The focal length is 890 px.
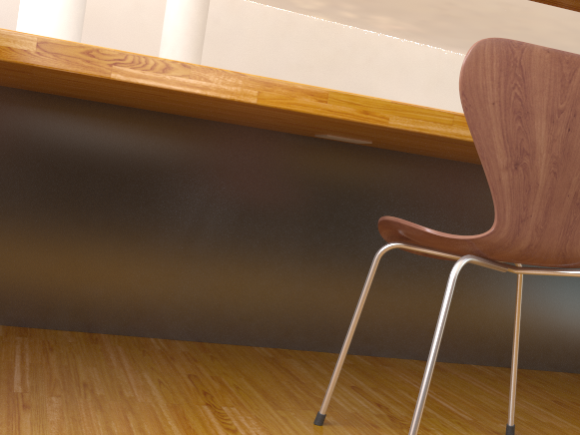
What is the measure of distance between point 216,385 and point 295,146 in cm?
71

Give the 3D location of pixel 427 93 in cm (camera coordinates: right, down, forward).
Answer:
(180, -162, 1149)

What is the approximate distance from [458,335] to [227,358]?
0.71 meters

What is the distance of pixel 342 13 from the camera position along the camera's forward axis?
10530 mm

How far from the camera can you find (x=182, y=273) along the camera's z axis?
2219 mm

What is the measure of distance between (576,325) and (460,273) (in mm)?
414

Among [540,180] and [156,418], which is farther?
[156,418]

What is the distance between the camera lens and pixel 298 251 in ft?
7.56

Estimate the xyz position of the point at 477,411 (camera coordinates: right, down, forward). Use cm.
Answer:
(41, 42, 193)

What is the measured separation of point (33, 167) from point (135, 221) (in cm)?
27

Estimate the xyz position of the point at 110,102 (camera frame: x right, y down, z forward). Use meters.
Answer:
(-0.42, -0.27, 2.07)

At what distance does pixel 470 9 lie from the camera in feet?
30.9

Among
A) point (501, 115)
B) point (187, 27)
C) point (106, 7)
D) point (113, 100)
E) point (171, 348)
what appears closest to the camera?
point (501, 115)

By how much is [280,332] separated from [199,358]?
312 millimetres

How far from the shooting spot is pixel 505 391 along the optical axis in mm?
2181

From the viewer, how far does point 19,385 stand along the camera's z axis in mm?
1619

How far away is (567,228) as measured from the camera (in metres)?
1.38

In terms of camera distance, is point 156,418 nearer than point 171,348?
Yes

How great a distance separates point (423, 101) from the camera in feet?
37.7

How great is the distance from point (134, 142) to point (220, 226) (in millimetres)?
300

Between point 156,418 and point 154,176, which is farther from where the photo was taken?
point 154,176

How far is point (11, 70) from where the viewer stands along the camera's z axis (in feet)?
5.05

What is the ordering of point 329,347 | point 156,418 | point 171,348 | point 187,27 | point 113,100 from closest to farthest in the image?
point 156,418 < point 113,100 < point 171,348 < point 329,347 < point 187,27
